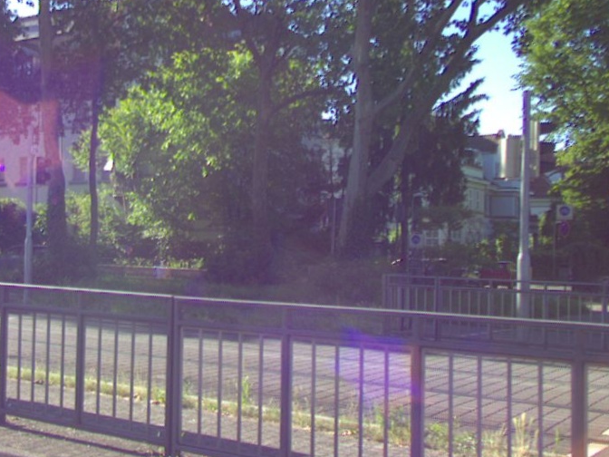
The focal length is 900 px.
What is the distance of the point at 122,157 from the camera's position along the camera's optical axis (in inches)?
1726

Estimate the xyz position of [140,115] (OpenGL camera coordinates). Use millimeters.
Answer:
(-8254, 5598, -45354)

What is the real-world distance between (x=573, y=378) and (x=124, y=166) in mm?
42547

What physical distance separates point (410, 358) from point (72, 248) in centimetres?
1726

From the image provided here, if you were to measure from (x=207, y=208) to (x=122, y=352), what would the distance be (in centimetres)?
3751

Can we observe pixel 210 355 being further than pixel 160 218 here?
No

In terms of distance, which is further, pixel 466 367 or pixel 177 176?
pixel 177 176

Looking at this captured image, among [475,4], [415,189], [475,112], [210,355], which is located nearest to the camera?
[210,355]

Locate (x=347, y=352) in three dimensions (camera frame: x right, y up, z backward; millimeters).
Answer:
(508, -1564, -12290)

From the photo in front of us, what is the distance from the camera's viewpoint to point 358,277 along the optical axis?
74.7 ft

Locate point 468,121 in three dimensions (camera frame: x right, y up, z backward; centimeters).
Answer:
(924, 613, -5738)

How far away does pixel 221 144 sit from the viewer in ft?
139

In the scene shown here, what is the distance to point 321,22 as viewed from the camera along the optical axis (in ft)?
102

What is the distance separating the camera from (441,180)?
174ft

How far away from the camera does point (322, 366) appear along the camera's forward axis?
1044 cm

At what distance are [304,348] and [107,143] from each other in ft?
127

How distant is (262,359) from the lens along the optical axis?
1098 cm

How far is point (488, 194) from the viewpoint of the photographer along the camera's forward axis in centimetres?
8473

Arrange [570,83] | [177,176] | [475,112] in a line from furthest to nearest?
[475,112] > [177,176] > [570,83]

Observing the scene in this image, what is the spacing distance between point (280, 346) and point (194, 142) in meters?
33.7

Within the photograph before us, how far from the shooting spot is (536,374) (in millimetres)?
10778

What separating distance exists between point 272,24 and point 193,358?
19986 millimetres
